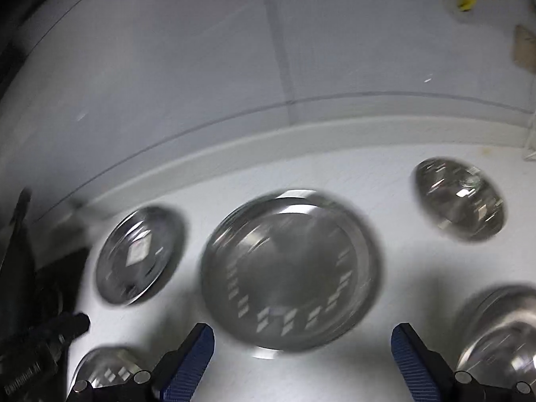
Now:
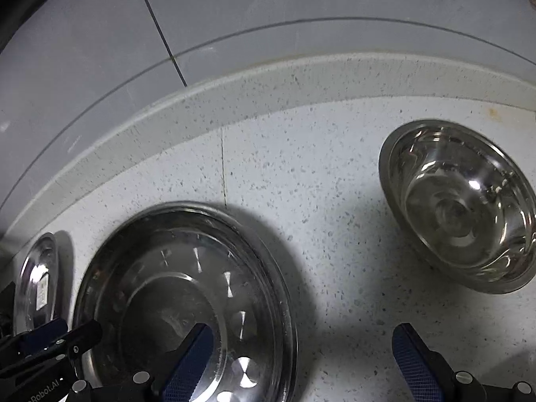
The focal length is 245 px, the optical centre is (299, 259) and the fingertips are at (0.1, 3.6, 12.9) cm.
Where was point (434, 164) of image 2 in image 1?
[440, 183]
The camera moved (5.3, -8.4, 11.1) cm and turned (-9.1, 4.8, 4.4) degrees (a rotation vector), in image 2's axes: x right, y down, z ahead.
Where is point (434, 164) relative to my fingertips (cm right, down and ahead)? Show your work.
Match in image 1: (440, 183)
Lens distortion: too large to triangulate
Depth ≈ 15.3 cm
Right of the camera ≈ 10.1 cm
Down from the camera ≈ -7.1 cm
Offset = (right, down, depth) − fingertips = (10.1, -7.1, 15.3) − (0.1, 3.6, 12.9) = (10.0, -10.7, 2.4) cm
Between the fingers? no
